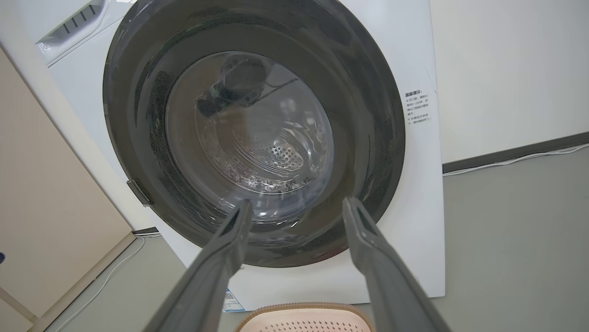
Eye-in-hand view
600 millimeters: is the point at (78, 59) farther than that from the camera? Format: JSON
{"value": false}
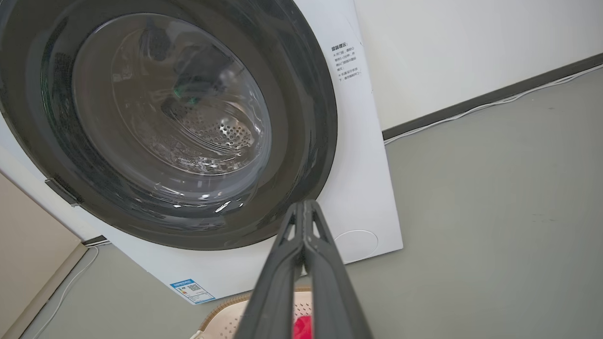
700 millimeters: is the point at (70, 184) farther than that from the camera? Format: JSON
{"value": false}
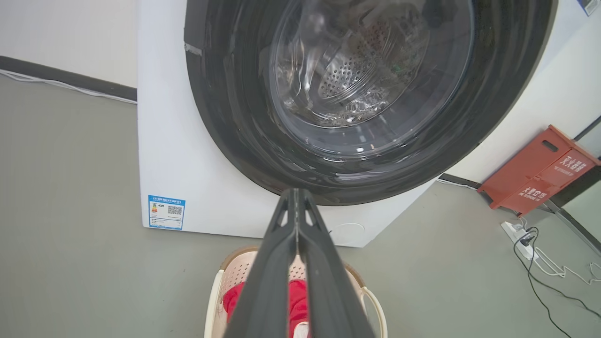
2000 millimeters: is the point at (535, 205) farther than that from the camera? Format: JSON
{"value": false}
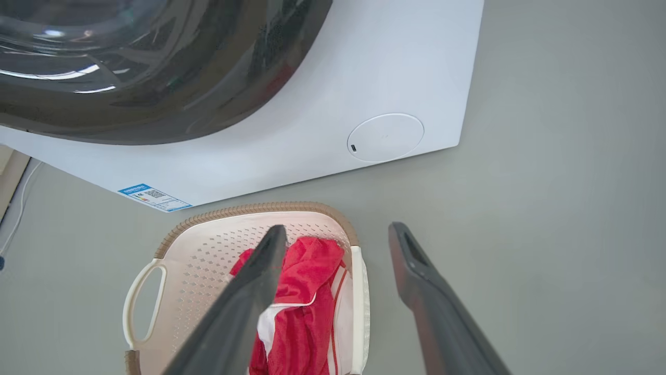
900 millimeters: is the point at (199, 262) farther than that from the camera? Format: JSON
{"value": false}
